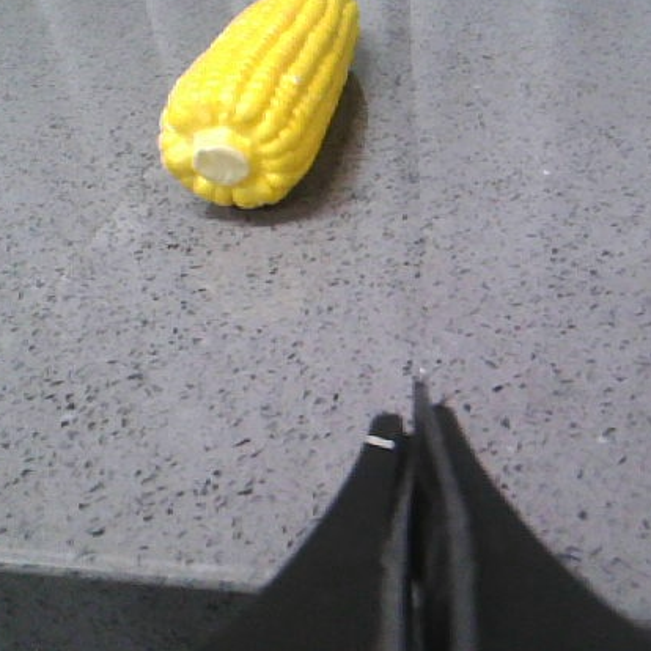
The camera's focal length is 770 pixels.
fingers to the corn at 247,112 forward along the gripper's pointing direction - 137 millimetres.
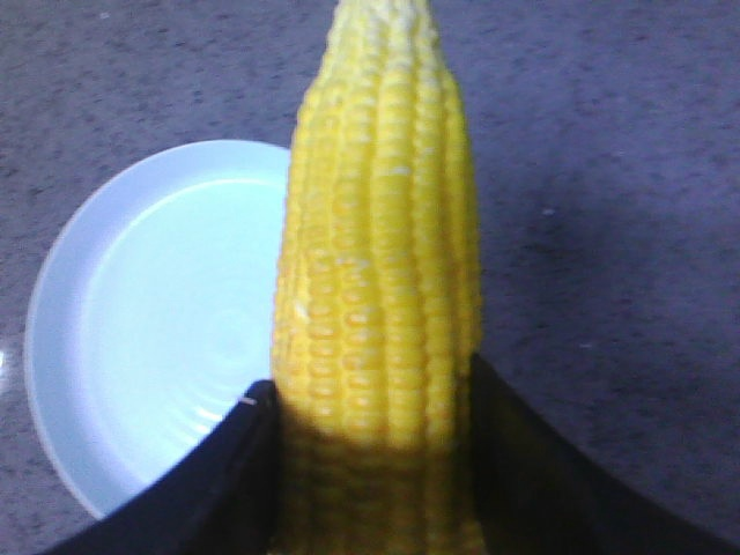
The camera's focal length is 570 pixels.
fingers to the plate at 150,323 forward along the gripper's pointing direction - 149 millimetres.
